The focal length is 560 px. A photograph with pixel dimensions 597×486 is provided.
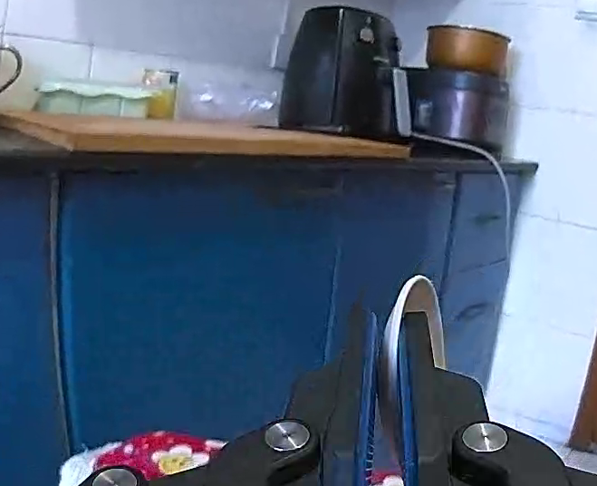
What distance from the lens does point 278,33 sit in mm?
1344

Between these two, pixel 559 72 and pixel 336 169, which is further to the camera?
pixel 559 72

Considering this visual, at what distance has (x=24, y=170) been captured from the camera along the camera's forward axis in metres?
0.509

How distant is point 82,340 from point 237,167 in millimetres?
289

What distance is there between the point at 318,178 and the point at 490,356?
0.985 m

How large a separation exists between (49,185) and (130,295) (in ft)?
0.541

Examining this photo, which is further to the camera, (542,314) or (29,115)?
(542,314)

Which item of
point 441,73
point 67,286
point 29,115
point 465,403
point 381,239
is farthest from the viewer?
point 441,73

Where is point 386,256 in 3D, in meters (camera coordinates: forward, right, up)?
(1.011, 0.159, -0.025)

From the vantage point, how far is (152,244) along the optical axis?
2.112ft

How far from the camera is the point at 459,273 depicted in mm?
1255

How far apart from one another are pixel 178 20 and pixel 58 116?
1.613 feet

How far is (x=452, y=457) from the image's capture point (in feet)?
0.256

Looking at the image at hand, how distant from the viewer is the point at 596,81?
4.171 feet

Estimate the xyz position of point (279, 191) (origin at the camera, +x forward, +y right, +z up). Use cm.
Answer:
(77.6, -2.7, 7.0)

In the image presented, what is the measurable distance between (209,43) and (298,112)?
27.2cm

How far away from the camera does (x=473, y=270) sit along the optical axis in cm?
130.9

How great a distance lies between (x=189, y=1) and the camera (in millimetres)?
1142

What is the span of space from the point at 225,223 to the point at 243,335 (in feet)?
0.564

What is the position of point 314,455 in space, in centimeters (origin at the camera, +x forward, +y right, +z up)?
(8.0, 0.2, -3.2)

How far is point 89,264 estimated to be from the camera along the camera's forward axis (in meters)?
0.588

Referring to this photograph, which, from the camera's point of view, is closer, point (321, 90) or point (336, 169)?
point (336, 169)

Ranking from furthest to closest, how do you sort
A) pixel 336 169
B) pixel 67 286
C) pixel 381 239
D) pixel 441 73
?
pixel 441 73
pixel 381 239
pixel 336 169
pixel 67 286
